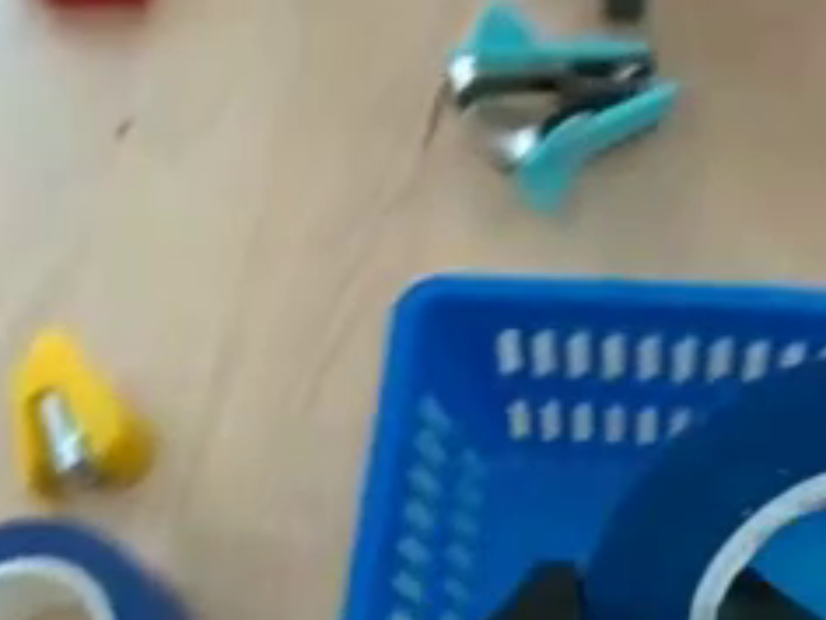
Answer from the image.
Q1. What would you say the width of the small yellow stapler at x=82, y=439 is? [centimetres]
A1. Close to 2.5 cm.

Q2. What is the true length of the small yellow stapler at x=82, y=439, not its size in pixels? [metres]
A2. Roughly 0.035 m at its longest.

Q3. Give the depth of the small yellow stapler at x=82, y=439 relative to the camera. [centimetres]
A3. Its depth is about 25.7 cm.

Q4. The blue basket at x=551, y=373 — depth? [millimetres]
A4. 232 mm.

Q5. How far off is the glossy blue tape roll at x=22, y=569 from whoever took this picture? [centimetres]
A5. 23.5 cm, roughly.

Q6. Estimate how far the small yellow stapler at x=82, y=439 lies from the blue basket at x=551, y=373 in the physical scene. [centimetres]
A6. ~10.9 cm

